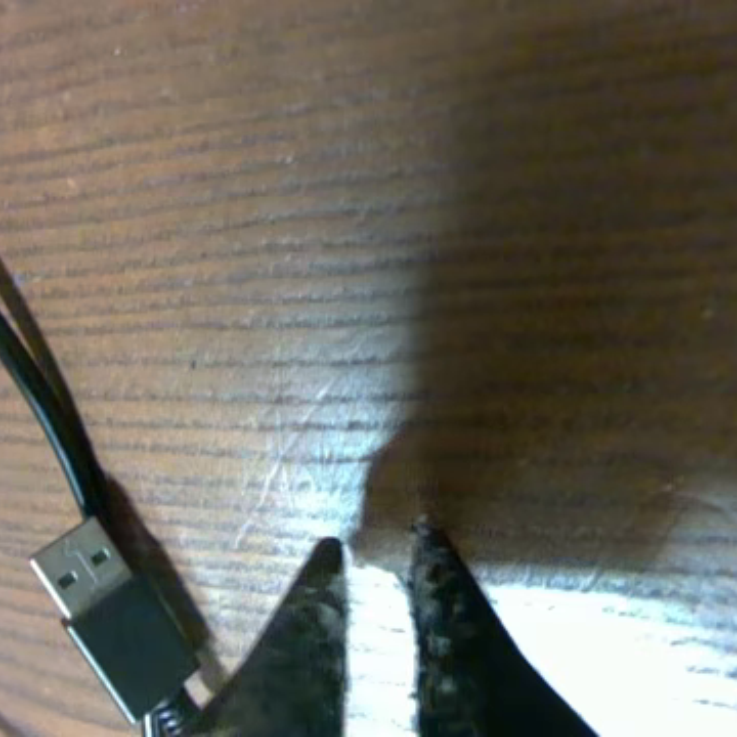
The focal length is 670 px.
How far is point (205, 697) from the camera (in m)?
0.124
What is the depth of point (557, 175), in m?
0.082
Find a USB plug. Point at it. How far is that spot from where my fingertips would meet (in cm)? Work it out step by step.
Where the fingertips would meet: pixel (365, 609), depth ≈ 9.5 cm
USB plug: pixel (119, 623), depth ≈ 11.3 cm
Forward = object depth - fingertip depth = 11.3 - 9.5 = 1.8 cm
Right of the fingertips ≈ -4.2 cm
Down from the fingertips ≈ 0.9 cm
Straight-line distance = √(forward² + right² + down²) = √(1.8² + (-4.2)² + 0.9²) = 4.7 cm
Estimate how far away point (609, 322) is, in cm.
8.5
